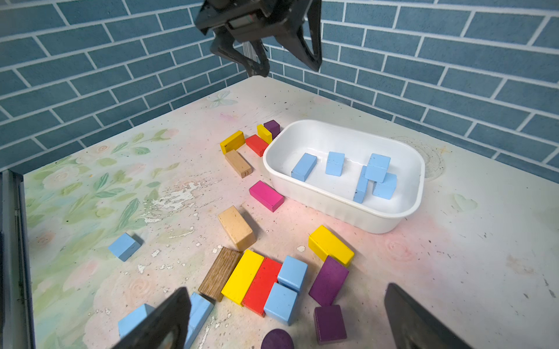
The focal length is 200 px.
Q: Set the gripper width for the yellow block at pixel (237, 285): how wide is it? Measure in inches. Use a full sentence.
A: The true width of the yellow block at pixel (237, 285) is 1.1 in.
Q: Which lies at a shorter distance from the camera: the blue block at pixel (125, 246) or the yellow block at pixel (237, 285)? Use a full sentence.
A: From the camera's viewpoint, the closer of the blue block at pixel (125, 246) and the yellow block at pixel (237, 285) is the yellow block.
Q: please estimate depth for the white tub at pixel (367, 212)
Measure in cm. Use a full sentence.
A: The white tub at pixel (367, 212) appears at a camera distance of 26.6 cm.
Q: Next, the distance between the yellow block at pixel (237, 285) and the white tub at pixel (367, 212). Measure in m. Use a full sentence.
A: The Euclidean distance from the yellow block at pixel (237, 285) to the white tub at pixel (367, 212) measures 0.193 m.
